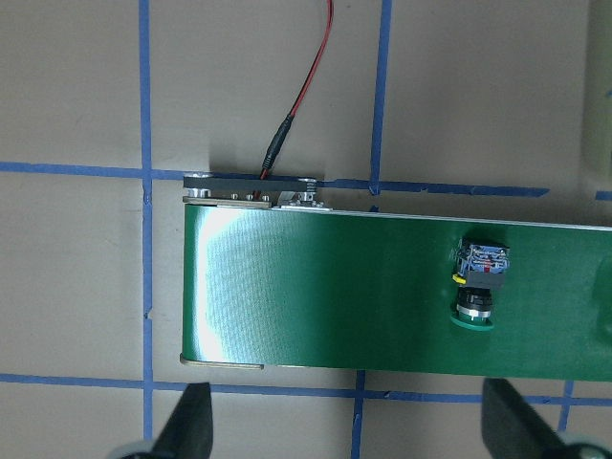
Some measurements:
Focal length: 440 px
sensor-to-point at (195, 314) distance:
16.3 inches
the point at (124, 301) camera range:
19.1 inches
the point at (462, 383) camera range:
19.9 inches
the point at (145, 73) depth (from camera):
17.6 inches
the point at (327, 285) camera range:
16.3 inches
